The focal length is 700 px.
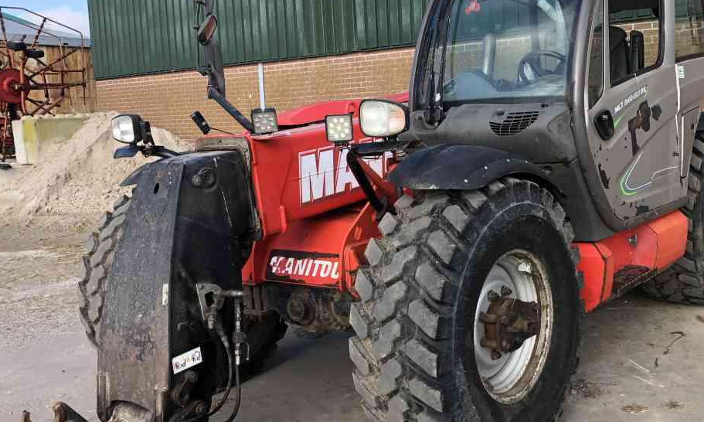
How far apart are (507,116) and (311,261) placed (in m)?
1.29

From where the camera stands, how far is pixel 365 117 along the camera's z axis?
126 inches

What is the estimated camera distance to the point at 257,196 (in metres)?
3.34

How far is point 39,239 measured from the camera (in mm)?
10253

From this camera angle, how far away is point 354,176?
12.1 feet

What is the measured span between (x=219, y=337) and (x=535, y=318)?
4.62ft

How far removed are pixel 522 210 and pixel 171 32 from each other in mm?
12879

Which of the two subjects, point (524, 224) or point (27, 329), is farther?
point (27, 329)

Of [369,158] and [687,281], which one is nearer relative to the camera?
[369,158]

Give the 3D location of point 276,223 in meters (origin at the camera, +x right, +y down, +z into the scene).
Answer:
(-0.37, 0.06, 3.46)

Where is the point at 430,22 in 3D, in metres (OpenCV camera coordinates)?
(0.48, -1.15, 4.22)

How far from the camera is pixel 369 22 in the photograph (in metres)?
11.0

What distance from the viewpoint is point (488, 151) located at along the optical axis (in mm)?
3237

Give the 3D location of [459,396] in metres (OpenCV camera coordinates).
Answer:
(0.44, 0.75, 2.84)

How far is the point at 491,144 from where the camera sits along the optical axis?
371 cm

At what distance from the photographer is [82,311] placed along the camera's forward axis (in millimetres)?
4002

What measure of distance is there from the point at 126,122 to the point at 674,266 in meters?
3.86

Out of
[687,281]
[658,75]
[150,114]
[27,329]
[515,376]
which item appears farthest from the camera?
[150,114]

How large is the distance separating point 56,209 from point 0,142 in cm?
492

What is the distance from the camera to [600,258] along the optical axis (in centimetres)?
376

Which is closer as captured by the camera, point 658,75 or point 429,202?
point 429,202

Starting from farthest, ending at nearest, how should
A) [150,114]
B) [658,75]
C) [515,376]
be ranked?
[150,114], [658,75], [515,376]

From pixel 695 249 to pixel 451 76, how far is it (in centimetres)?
232
